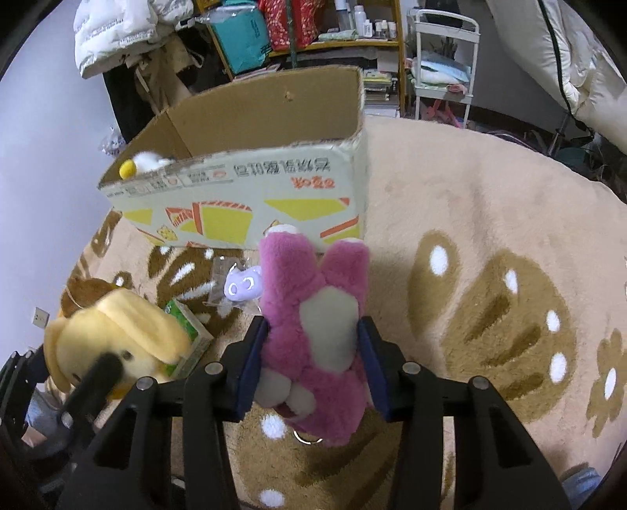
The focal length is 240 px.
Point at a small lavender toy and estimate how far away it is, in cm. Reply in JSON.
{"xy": [245, 285], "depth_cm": 19.3}
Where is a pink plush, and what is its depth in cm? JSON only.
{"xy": [312, 379], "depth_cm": 10.1}
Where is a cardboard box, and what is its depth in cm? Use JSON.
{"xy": [270, 149], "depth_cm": 11.5}
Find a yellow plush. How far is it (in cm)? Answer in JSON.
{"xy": [122, 325], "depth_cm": 9.3}
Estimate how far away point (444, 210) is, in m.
0.210
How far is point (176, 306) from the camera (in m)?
0.187
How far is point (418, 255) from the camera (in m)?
0.194
